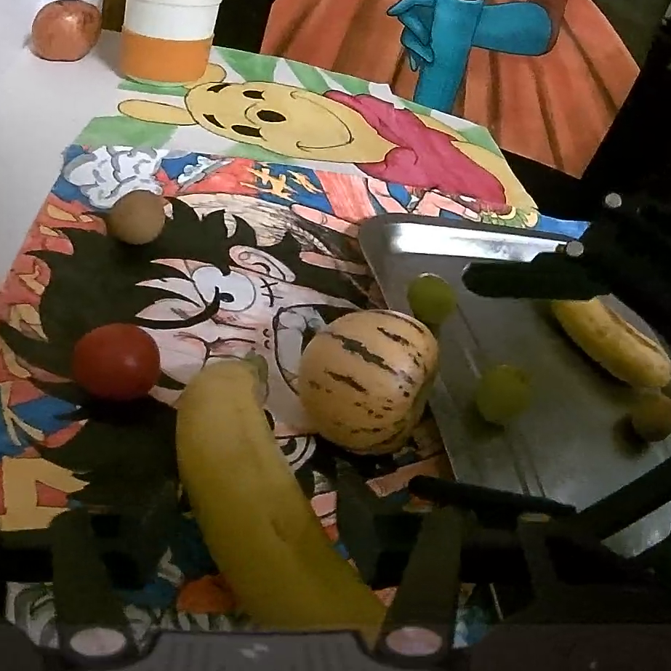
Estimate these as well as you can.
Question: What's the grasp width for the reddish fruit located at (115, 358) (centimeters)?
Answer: 3.2 cm

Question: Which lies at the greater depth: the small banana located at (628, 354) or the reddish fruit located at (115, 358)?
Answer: the small banana

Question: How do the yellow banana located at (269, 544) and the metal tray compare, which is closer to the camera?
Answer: the yellow banana

